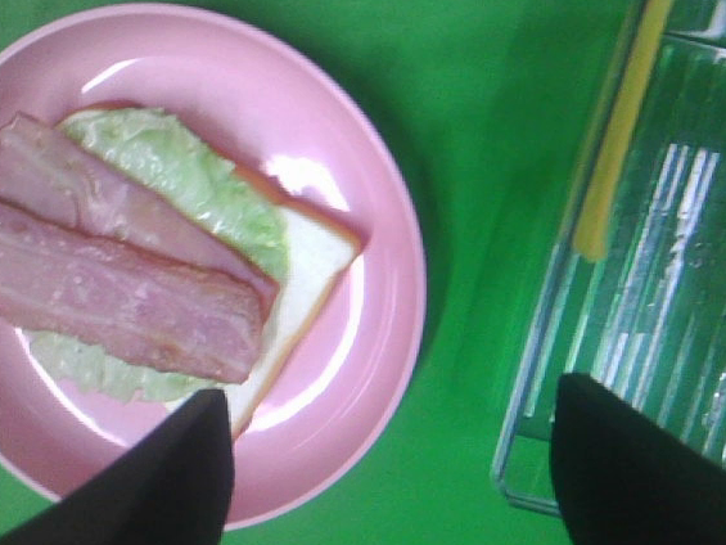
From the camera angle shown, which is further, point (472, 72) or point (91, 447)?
point (91, 447)

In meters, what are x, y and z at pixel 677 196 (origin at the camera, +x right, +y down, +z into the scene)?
(0.130, -0.032, 0.262)

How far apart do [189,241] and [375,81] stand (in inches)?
3.93

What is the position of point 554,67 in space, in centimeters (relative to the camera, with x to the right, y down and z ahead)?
(7.7, -8.3, 25.7)

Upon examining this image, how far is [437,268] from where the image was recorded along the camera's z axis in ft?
0.912

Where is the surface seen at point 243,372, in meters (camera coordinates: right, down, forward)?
(-0.047, 0.039, 0.255)

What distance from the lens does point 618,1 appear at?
0.821 feet

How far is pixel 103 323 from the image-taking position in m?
0.258

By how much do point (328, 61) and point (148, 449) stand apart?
0.675 ft

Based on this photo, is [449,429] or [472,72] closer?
[472,72]

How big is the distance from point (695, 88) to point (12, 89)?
0.270 m

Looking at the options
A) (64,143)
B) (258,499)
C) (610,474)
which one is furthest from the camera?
(258,499)

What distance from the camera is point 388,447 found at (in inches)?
11.66

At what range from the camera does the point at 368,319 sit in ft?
0.909

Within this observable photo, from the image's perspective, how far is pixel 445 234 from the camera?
0.901 feet

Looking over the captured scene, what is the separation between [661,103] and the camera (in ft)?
0.843

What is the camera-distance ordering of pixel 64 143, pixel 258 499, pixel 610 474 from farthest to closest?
pixel 258 499 → pixel 64 143 → pixel 610 474

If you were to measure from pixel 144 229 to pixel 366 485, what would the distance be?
152 mm

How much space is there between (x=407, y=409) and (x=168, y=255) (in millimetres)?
124

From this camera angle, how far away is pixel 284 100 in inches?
10.36

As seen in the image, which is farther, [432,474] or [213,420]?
[432,474]

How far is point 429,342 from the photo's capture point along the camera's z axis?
285 mm

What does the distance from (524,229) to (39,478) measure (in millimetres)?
231
